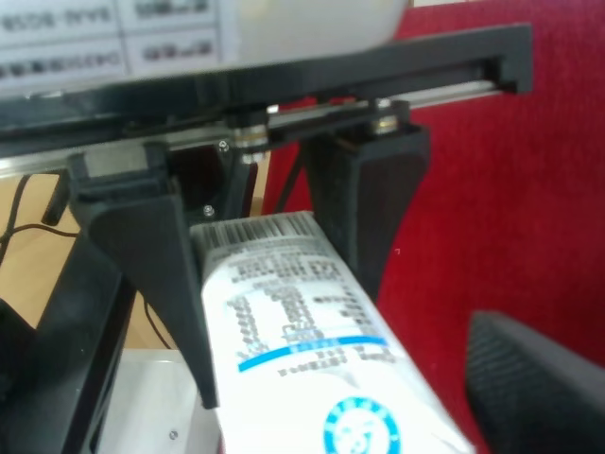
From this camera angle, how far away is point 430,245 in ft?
1.31

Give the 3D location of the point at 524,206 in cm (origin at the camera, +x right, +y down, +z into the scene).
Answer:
(14.0, -2.1, 37.9)

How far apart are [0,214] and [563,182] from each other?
1.611 feet

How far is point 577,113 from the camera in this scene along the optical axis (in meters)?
0.37

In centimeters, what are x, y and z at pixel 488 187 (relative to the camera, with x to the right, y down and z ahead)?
(11.9, -3.4, 38.5)

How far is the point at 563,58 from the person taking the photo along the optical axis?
1.247ft

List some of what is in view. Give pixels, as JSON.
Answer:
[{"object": "carton", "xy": [293, 322]}]

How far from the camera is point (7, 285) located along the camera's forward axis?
516 mm

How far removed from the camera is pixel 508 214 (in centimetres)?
38.2

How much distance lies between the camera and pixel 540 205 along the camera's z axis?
1.233 feet

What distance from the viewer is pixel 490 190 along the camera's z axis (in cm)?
38.5

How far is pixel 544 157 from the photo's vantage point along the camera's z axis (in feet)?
1.23

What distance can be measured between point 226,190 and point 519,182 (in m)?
0.19

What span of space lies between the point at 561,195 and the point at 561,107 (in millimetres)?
56

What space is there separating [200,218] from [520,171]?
0.21m
